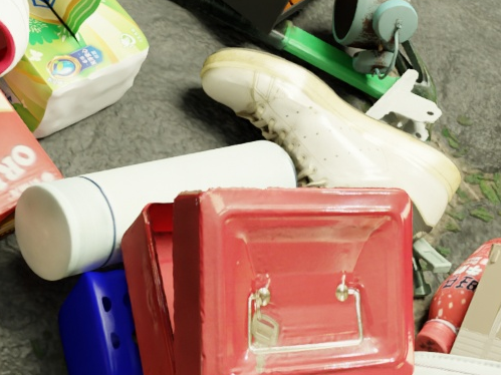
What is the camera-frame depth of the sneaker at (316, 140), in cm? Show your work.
Opposite edges: (202, 65), (444, 212)
Real size parallel to the image plane ≈ 23.9 cm
Size in the image = √((444 - 202)² + (212 - 65)²) = 283 px
Focal length ≈ 920 px
Depth = focal length · real size / size in the image = 920 · 23.9 / 283 = 77.7 cm
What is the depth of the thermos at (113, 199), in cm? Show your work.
Opposite edges: (17, 241), (293, 161)
Real size parallel to the image plane ≈ 21.1 cm
Size in the image = √((293 - 17)² + (241 - 161)²) = 287 px
Depth = focal length · real size / size in the image = 920 · 21.1 / 287 = 67.6 cm
